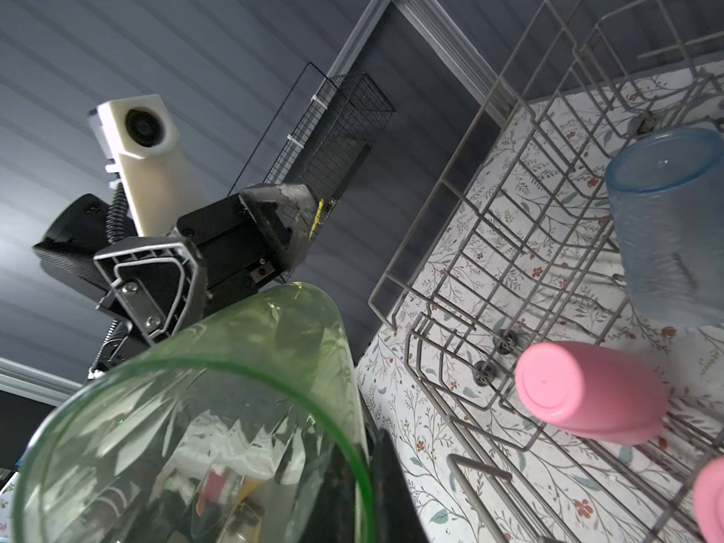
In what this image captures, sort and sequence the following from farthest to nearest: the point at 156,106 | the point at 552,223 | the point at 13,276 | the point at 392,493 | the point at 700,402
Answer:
the point at 13,276 > the point at 552,223 > the point at 700,402 > the point at 156,106 > the point at 392,493

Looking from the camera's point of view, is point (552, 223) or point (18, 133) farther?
point (18, 133)

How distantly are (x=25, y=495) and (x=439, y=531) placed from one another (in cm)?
47.3

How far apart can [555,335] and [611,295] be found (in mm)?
77

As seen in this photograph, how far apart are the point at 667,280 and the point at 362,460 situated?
0.311m

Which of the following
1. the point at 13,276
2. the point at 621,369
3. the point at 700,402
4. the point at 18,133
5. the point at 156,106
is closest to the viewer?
the point at 156,106

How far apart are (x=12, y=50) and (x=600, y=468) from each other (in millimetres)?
966

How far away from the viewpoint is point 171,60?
22.32 inches

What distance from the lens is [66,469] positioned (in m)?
0.081

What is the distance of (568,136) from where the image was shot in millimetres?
548

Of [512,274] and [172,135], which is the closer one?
[172,135]

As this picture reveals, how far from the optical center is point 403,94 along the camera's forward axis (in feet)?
2.311

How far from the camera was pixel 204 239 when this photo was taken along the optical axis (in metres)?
0.212

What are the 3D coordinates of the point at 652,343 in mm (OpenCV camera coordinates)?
(303, 70, 325)

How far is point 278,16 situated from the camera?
0.596 m

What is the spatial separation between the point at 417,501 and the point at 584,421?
1.051 feet

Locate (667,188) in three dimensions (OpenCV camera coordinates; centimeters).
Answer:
(21.1, -5.3, 21.3)

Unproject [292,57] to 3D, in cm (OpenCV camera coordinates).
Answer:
(-13.7, -39.5, 62.0)

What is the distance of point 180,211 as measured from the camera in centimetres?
22.4

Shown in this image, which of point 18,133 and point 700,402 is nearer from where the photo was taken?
point 700,402

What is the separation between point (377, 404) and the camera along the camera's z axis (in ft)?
2.095

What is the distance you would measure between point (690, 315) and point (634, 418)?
0.325 ft

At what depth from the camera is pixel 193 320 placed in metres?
0.161
